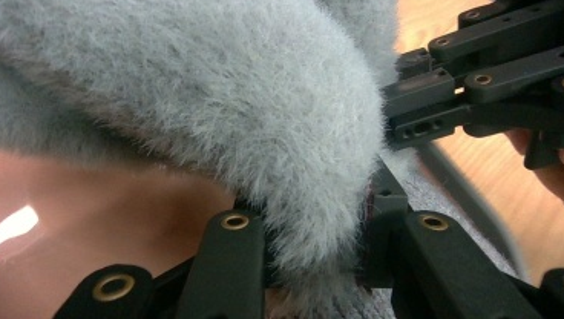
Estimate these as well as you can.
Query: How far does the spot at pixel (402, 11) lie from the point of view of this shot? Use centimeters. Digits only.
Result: 37.5
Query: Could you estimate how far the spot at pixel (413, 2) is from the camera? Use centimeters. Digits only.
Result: 39.4
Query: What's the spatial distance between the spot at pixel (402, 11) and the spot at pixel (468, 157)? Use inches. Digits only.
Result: 7.2
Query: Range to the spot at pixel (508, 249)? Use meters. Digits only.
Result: 0.272
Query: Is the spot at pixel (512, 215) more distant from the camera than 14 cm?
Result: Yes
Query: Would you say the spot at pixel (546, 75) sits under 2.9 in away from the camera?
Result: No
